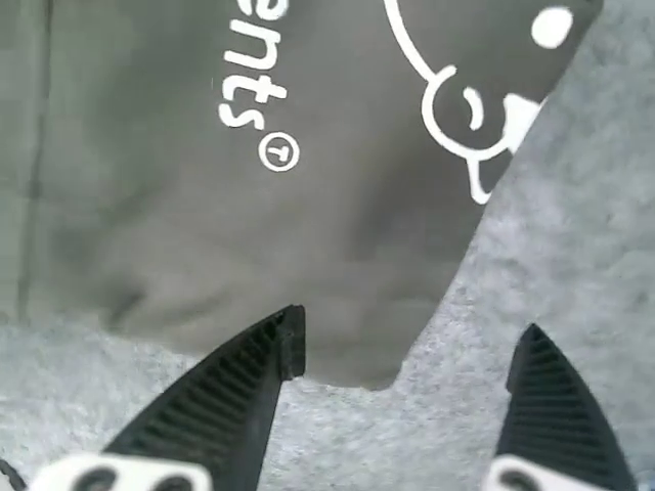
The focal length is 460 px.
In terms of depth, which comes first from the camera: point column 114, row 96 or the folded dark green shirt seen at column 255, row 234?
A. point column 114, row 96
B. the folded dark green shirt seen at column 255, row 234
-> A.
